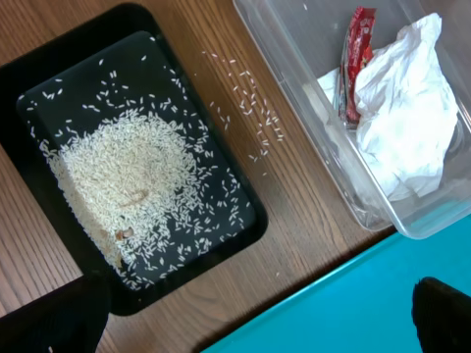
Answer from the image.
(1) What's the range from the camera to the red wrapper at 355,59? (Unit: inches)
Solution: 13.4 in
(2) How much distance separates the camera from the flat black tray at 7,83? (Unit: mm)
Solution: 321 mm
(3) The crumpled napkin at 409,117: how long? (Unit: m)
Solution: 0.166 m
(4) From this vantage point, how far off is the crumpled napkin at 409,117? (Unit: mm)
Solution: 327 mm
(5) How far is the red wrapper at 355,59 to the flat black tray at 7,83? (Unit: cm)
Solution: 36.2 cm
